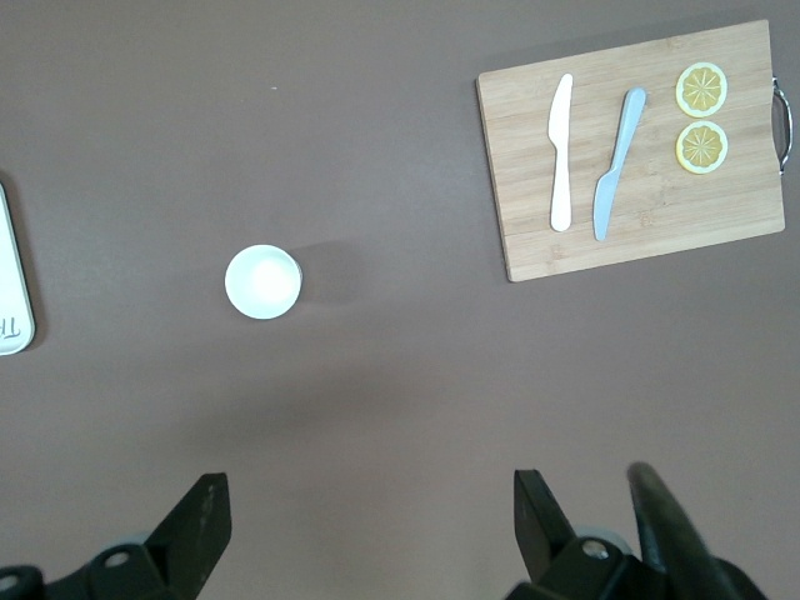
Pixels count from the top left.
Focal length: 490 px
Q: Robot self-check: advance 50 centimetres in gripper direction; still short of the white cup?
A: Nope
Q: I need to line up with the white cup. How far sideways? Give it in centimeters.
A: Left: 13.6 centimetres
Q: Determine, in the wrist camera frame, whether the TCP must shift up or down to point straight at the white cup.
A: Up
